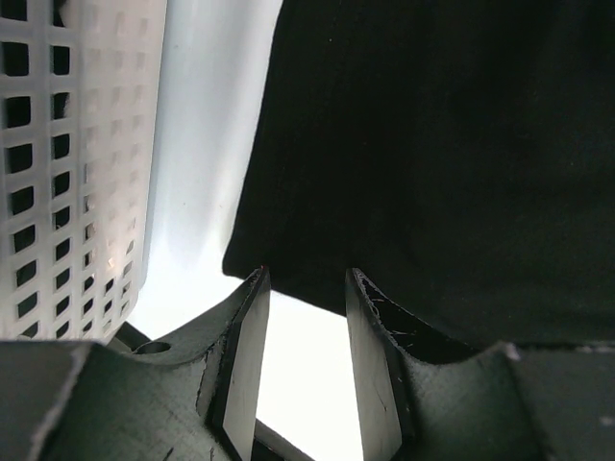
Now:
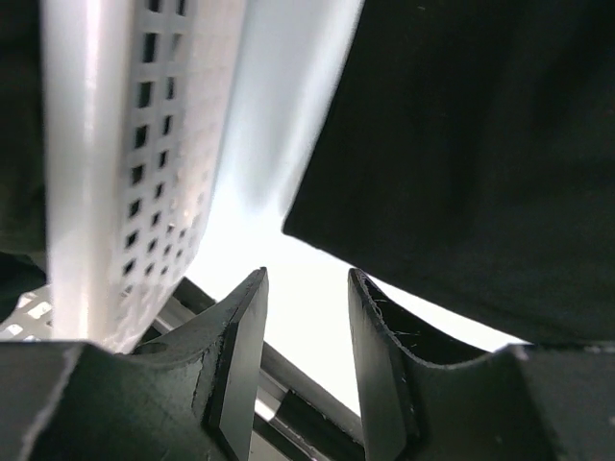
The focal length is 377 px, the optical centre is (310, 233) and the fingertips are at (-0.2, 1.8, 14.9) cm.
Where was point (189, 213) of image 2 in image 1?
[116, 264]
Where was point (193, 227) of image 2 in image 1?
[124, 277]
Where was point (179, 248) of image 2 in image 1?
[106, 301]
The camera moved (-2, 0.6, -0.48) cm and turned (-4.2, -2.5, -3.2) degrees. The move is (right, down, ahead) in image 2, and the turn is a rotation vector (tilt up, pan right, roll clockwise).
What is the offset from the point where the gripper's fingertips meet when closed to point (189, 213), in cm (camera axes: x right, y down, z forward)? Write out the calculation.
Match in image 1: (116, 264)
Lens distortion: small
Corrected for the turn = (116, 264) rotated by (4.2, 2.5, 3.2) degrees = (136, 226)
Disparity in x = 136 - 189 = -53 px
Pixels from centre = 136 - 310 = -174 px
Depth = (focal length * move right - pixels from centre * move ahead) / disparity = (377 * (-2) - (-174) * (-0.48)) / (-53) = (-754 - 83.52) / (-53) = -837.52 / (-53) = 15.8 cm
Right of the camera = (x - centre x) * depth / focal length = (189 - 310) * 15.8 / 377 = -5.1 cm
Down from the camera = (y - centre y) * depth / focal length = (213 - 233) * 15.8 / 377 = -0.8 cm
Offset = (right, down, depth) - fingertips = (-5.1, -0.8, 15.8) - (-0.2, 1.8, 14.9) = (-4.9, -2.6, 0.9) cm
Would closing now pinch that exact spot? no
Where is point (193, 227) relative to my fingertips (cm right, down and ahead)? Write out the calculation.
Match in image 1: (124, 277)
Lens distortion: small
Corrected for the turn = (124, 277) rotated by (4.2, 2.5, 3.2) degrees = (144, 239)
Disparity in x = 144 - 193 = -49 px
Pixels from centre = 144 - 310 = -166 px
Depth = (focal length * move right - pixels from centre * move ahead) / disparity = (377 * (-2) - (-166) * (-0.48)) / (-49) = (-754 - 79.68) / (-49) = -833.68 / (-49) = 17.0 cm
Right of the camera = (x - centre x) * depth / focal length = (193 - 310) * 17.0 / 377 = -5.3 cm
Down from the camera = (y - centre y) * depth / focal length = (227 - 233) * 17.0 / 377 = -0.3 cm
Offset = (right, down, depth) - fingertips = (-5.3, -0.3, 17.0) - (-0.2, 1.8, 14.9) = (-5.1, -2.1, 2.1) cm
Would closing now pinch that exact spot? no
